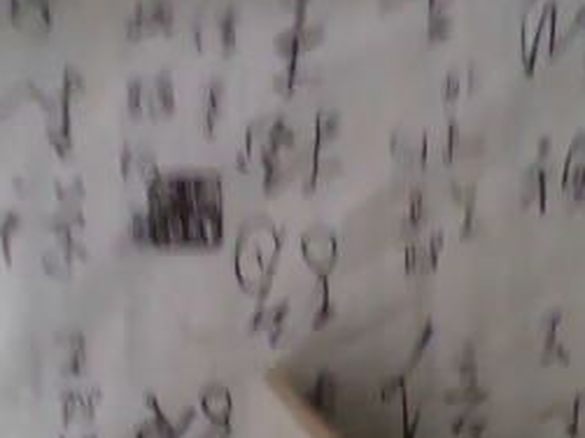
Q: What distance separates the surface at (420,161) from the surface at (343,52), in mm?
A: about 54 millimetres
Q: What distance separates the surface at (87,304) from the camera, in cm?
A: about 42.2 centimetres
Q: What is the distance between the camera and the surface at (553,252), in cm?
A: about 41.6 centimetres
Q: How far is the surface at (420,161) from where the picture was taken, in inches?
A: about 16.6 inches
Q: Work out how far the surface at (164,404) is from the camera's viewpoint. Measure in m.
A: about 0.417 metres
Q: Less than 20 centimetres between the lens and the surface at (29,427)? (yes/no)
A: no
